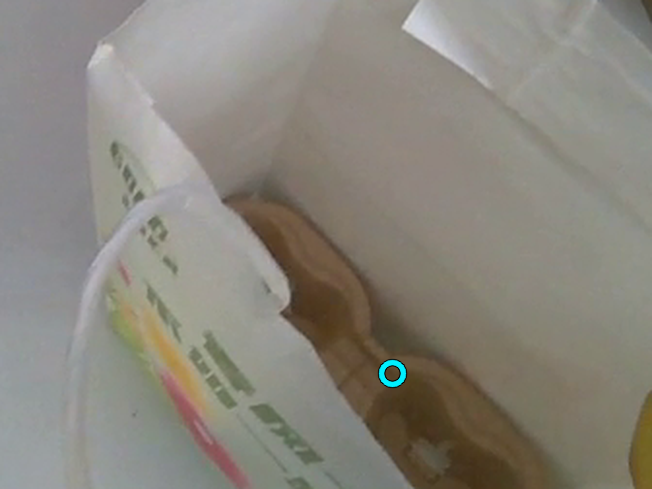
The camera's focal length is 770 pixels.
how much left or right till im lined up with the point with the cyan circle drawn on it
2.8 inches right
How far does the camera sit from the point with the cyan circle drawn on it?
14.3 inches
